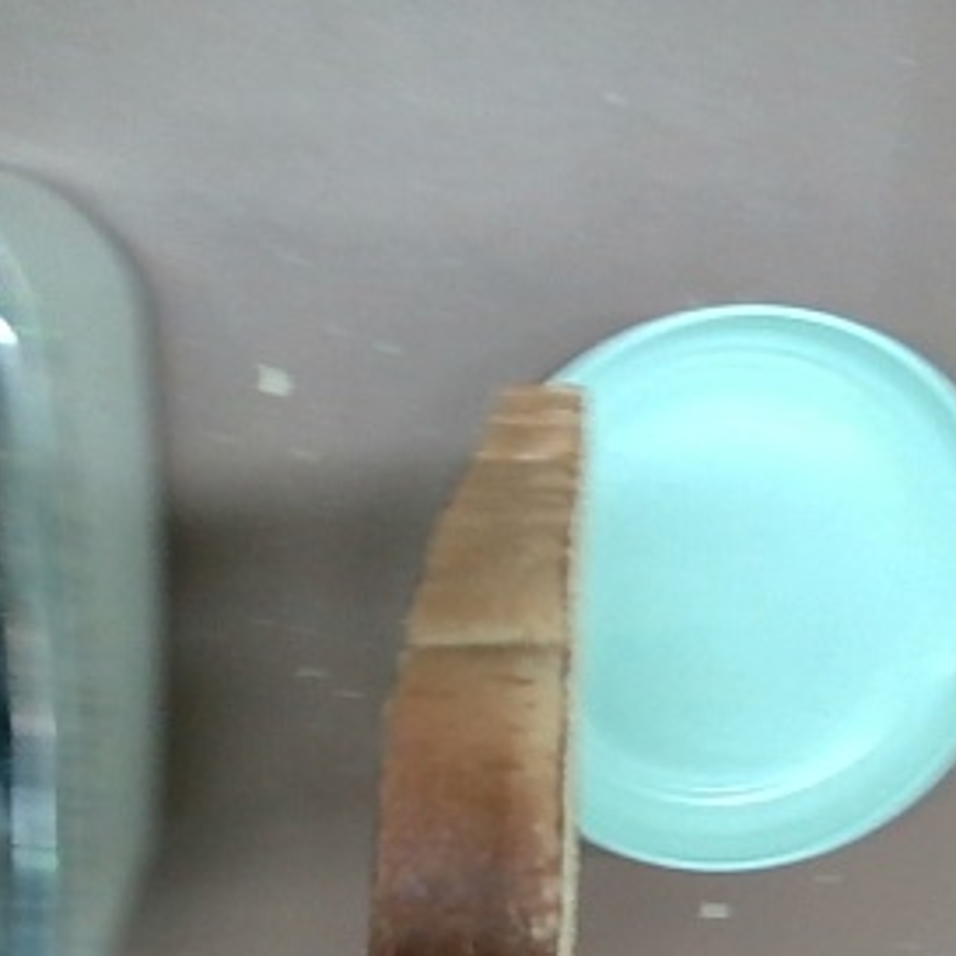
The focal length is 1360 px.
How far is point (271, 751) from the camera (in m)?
0.48
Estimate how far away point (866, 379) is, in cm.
45.9
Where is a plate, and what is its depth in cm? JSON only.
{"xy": [807, 558], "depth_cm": 48.4}
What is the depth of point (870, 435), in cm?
47.1
